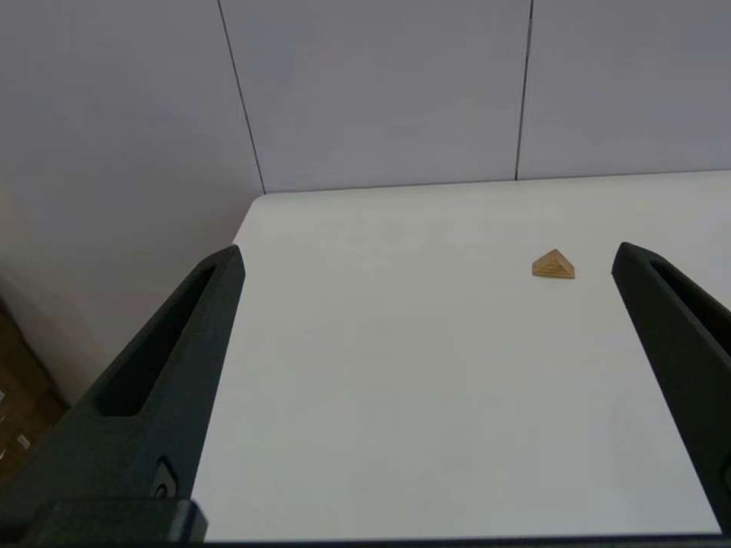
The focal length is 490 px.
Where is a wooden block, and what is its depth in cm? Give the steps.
Location: (553, 267)
Endpoints: (533, 263), (570, 263)
Apparent size = 570 − 533 = 37 px
Physical size ≈ 4.2 cm
Depth = focal length × physical size ÷ apparent size = 490 × 4.2 ÷ 37 = 55.6 cm
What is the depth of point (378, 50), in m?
0.640
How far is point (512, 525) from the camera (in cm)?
35.0
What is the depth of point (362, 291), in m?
0.568
